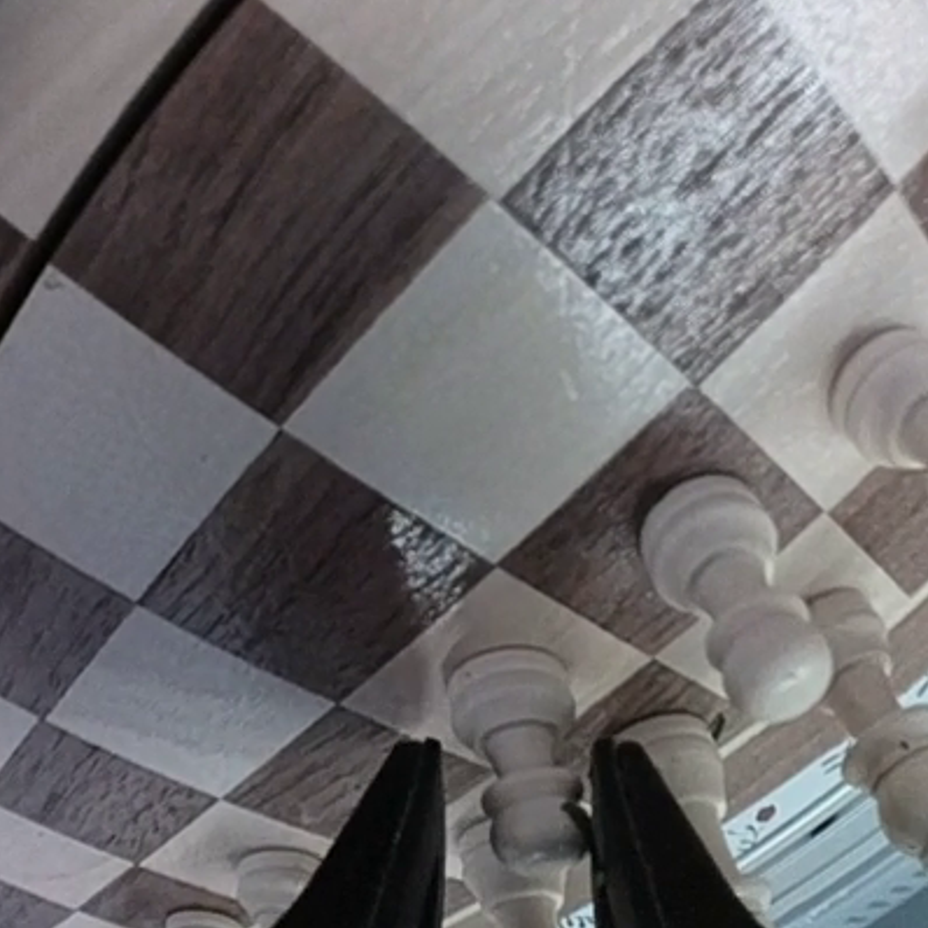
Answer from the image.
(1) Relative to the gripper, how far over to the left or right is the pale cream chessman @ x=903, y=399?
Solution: 4.1 centimeters right
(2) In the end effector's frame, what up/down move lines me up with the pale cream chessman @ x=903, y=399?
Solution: 5.1 centimeters up
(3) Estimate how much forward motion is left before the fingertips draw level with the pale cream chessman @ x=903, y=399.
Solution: About 0.7 centimeters
